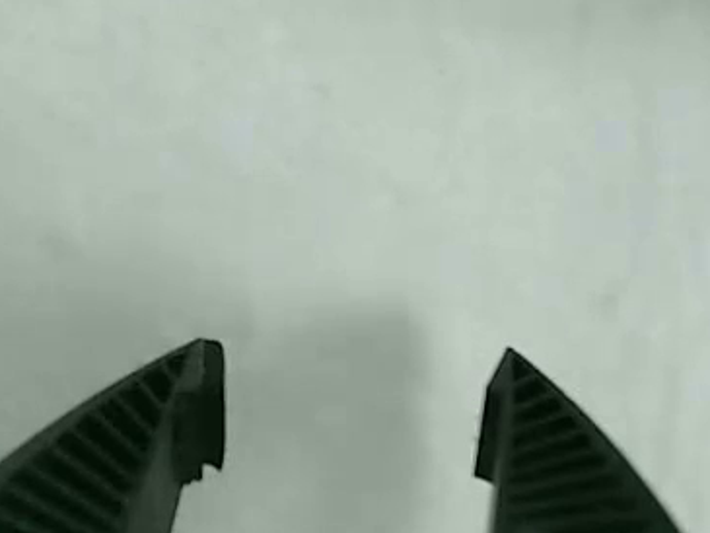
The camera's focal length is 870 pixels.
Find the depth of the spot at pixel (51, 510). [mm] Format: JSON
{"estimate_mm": 91}
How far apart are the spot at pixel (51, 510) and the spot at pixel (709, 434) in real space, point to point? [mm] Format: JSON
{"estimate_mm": 103}
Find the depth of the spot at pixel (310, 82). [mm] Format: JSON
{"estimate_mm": 138}
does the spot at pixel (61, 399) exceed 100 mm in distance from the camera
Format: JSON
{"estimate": true}
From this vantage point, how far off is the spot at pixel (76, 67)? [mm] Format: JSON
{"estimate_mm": 133}
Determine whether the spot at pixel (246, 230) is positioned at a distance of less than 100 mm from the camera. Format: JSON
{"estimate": false}
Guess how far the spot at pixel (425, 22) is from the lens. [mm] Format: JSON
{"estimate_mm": 142}
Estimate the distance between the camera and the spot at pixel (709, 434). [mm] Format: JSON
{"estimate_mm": 145}
